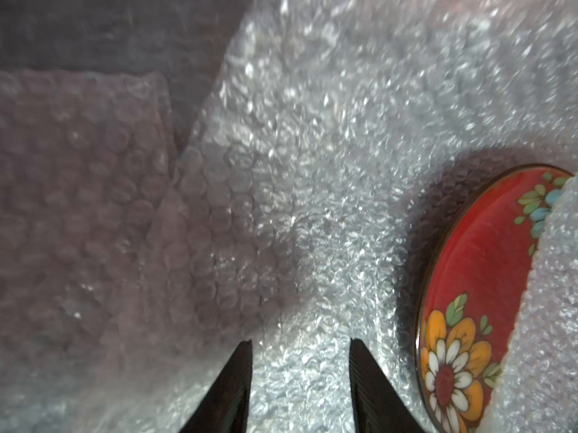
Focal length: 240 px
Query: For my depth test, please say which of the surface at <490, 163> and the surface at <198, 33> is the farther object.
A. the surface at <198, 33> B. the surface at <490, 163>
Result: B
Query: Where along the depth axis is the surface at <227, 291>, counting from the camera?
A. 76mm B. 162mm C. 111mm
Result: C
Query: depth of the surface at <205, 141>
A. 259mm B. 167mm C. 107mm D. 403mm
Result: C
Query: How far apart, point to point, are the surface at <558, 170> and the surface at <408, 182>?
A. 92mm B. 49mm
Result: A
Query: Need depth of the surface at <408, 182> from the camera.
A. 88mm B. 130mm C. 59mm
Result: B
Query: What depth does the camera see the surface at <558, 170> at?
A. 133mm B. 81mm
Result: A
Query: How far is the surface at <471, 24> from me, looking through this camera?
A. 50mm B. 131mm C. 81mm D. 211mm
Result: B
